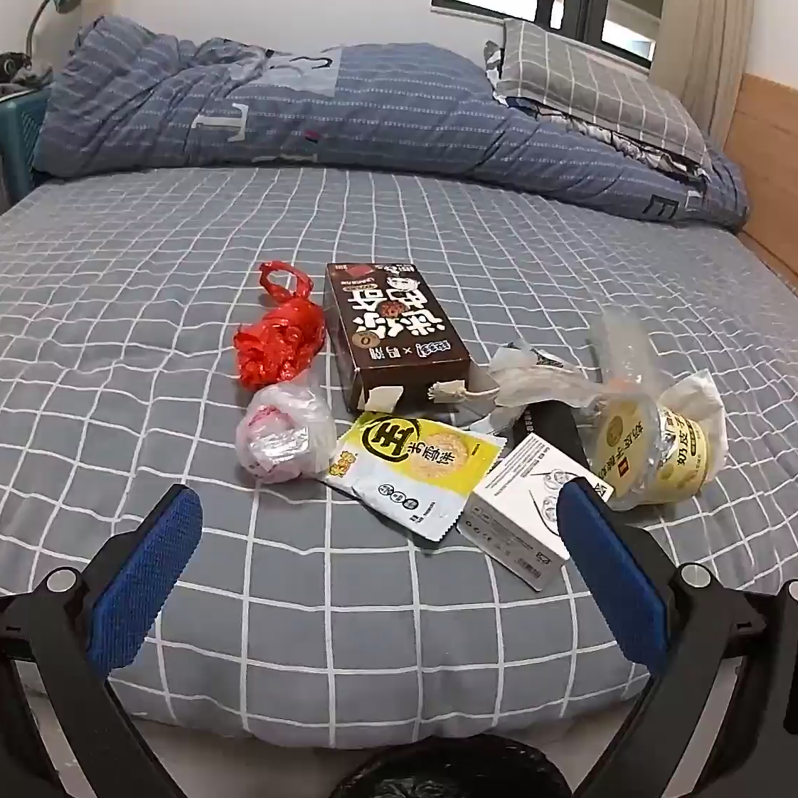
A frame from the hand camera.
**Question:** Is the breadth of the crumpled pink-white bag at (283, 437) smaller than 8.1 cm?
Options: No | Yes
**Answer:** Yes

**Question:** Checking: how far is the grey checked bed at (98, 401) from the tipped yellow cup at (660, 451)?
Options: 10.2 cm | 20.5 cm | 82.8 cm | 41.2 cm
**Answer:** 41.2 cm

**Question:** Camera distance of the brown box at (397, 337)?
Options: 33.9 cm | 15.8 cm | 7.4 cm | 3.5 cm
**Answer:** 33.9 cm

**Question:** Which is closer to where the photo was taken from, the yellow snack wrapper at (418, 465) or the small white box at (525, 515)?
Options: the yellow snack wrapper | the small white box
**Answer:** the small white box

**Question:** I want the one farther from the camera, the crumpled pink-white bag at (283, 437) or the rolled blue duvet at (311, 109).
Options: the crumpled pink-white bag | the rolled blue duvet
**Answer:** the rolled blue duvet

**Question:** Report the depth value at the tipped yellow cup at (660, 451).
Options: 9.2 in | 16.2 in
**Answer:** 9.2 in

